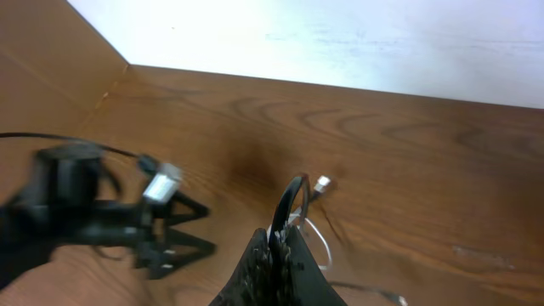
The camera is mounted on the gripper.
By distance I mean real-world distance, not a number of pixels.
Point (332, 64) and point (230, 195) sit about 37.8cm from each other.
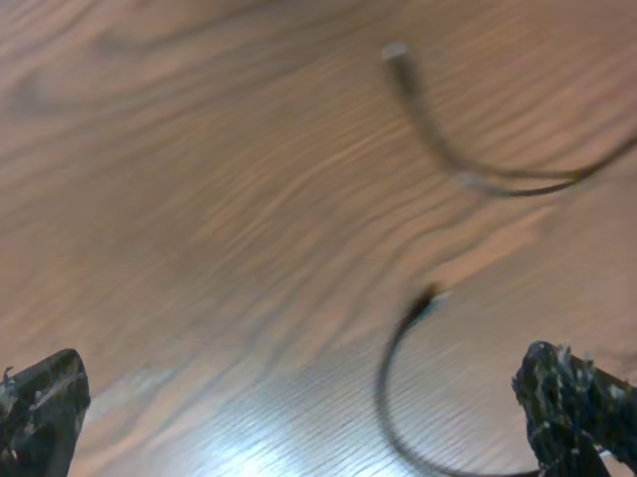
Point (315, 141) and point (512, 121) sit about 14.4cm from each other.
